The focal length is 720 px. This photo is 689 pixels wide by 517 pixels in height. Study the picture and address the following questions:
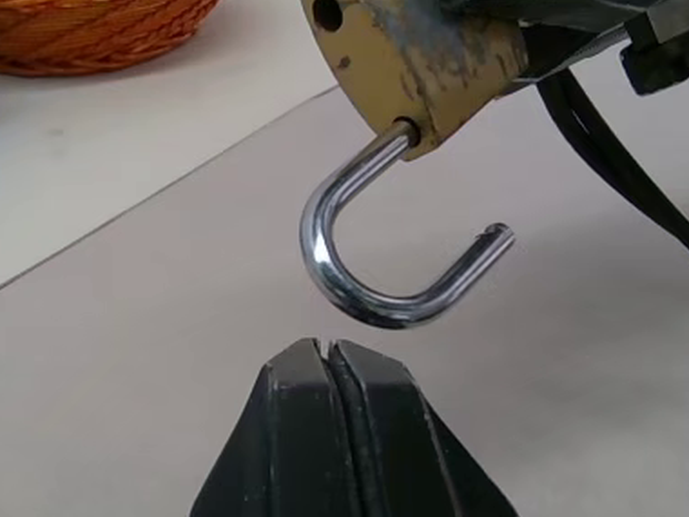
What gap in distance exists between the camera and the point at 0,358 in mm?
263

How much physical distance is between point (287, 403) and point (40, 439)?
189 mm

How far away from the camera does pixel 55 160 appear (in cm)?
39.4

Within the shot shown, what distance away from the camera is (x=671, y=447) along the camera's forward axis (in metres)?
0.224

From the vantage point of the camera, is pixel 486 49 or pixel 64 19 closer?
pixel 486 49

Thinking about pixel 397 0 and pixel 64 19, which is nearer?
pixel 397 0

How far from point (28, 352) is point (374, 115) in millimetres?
192

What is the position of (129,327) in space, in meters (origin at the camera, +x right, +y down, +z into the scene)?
(-0.085, 0.027, 0.277)

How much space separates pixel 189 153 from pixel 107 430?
204 millimetres

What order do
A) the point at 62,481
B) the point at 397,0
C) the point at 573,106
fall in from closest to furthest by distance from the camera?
the point at 397,0 < the point at 573,106 < the point at 62,481

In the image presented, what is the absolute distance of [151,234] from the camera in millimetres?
334

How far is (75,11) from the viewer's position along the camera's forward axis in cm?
45.4

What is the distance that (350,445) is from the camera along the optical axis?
69 mm

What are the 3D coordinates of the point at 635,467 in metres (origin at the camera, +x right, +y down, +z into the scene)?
(0.086, 0.062, 0.218)

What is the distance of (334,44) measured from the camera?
0.133m

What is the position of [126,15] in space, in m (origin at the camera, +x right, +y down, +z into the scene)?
(-0.144, -0.160, 0.476)

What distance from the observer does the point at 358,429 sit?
7.1 cm

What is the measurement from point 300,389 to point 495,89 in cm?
7.8

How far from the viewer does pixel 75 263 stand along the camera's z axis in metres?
0.314

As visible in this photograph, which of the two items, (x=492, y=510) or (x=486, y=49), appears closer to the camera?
(x=492, y=510)

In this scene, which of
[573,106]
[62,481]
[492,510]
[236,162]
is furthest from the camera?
[236,162]
